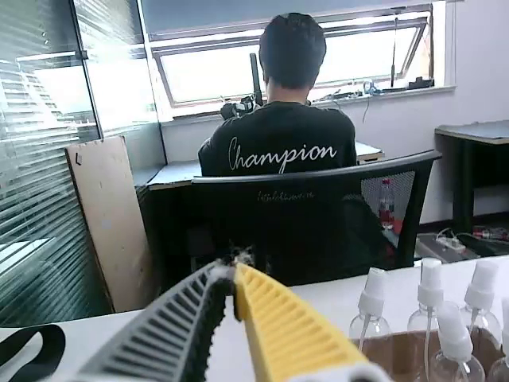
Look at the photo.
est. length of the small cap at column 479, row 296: 2 in
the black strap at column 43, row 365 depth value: 21 in
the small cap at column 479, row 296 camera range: 13 in
